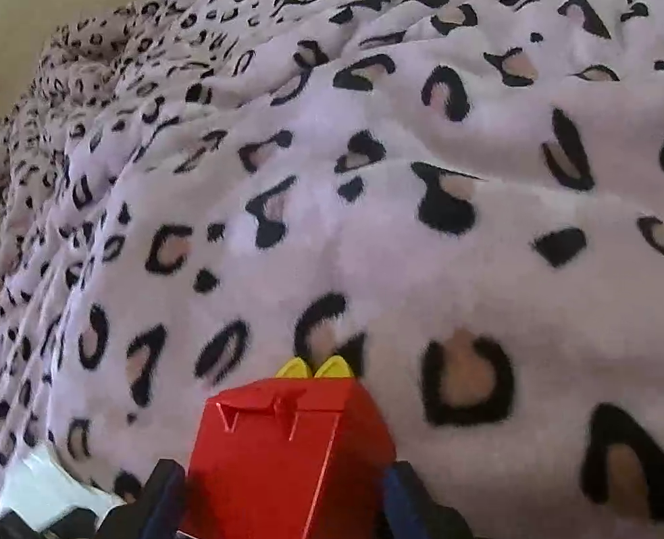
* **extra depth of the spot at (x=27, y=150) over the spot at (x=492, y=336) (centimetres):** 46.2
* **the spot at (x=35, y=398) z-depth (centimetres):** 23.9
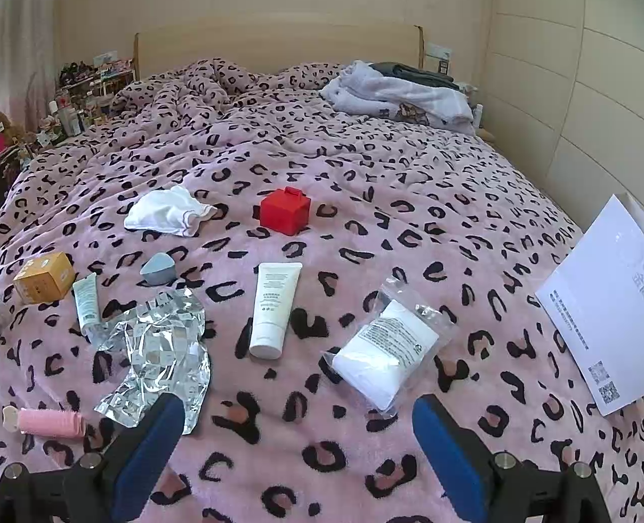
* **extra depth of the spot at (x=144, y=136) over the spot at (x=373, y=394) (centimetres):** 51.2
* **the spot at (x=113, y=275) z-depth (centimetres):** 32.5
